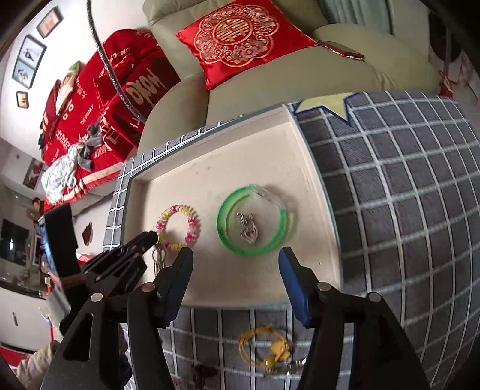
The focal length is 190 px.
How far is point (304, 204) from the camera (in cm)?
18.0
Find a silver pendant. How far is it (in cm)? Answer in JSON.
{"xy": [249, 233], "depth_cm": 18.8}
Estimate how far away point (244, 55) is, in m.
0.45
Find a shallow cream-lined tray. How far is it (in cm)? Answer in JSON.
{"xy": [264, 149], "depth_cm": 22.5}
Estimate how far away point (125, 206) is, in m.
0.28
